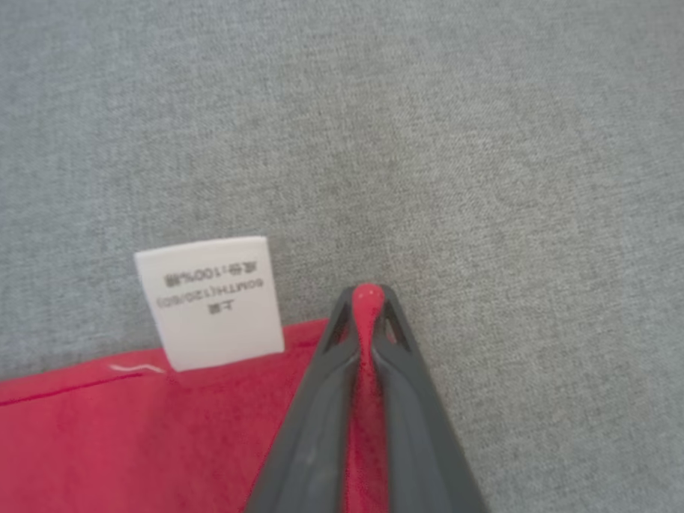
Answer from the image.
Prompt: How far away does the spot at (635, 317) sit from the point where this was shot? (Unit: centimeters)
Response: It's 10.5 centimetres away.

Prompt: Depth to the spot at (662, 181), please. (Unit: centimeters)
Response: Close to 11.2 centimetres.

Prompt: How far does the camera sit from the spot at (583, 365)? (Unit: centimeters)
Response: 10.3 centimetres from the camera.

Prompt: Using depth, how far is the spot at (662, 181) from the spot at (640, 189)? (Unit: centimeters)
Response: Approximately 0.9 centimetres.

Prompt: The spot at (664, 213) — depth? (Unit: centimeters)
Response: Maybe 11.0 centimetres.

